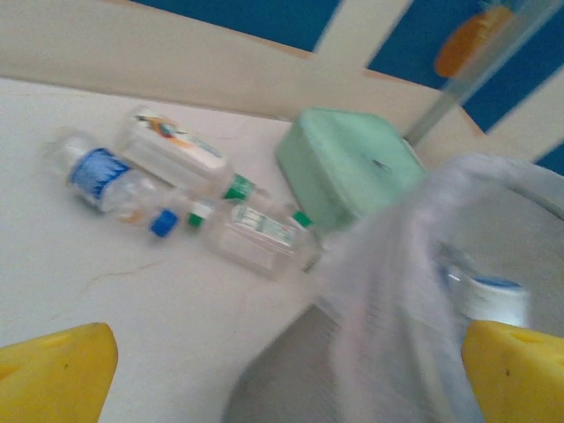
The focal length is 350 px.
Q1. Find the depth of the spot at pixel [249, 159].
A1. Roughly 22.0 inches.

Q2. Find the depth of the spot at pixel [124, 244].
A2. Roughly 15.0 inches.

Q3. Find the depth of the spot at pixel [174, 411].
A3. Roughly 12.2 inches.

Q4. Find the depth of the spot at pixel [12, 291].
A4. Roughly 12.2 inches.

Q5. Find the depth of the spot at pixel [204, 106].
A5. Roughly 24.4 inches.

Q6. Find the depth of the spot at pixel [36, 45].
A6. Roughly 17.6 inches.

